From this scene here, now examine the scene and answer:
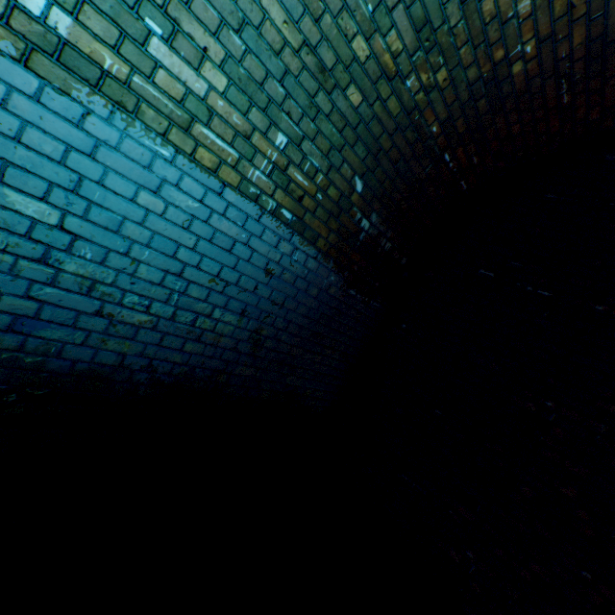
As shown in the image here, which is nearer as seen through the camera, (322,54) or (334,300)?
(322,54)

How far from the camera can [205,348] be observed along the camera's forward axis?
2.20 meters

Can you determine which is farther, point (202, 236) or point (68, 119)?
point (202, 236)

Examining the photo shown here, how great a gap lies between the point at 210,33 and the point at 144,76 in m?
0.41

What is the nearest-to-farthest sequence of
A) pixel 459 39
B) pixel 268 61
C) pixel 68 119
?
pixel 68 119
pixel 268 61
pixel 459 39

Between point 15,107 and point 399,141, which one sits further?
point 399,141

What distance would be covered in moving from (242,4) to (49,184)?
129cm

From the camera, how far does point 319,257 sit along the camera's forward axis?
2564 mm

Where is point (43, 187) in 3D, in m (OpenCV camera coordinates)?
(-1.19, -0.54, 1.38)

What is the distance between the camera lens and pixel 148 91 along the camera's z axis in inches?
58.4

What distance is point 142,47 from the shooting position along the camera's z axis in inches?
55.6

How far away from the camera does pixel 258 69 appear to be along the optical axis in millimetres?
1720

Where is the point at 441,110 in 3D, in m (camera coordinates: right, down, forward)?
(1.06, -1.56, 2.42)

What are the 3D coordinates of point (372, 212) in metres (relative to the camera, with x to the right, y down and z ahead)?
(0.57, -0.84, 2.72)

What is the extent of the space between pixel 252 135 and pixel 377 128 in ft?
3.34

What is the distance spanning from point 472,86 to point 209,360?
113 inches

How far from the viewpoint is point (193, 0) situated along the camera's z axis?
1442 millimetres

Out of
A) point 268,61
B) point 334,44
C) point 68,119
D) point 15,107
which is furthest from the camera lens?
point 334,44

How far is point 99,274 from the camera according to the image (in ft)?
5.37

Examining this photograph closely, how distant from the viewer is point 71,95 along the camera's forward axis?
4.38ft

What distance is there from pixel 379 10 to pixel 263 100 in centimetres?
88

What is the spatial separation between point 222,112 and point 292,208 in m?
0.73

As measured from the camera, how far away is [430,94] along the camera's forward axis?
2.30 m
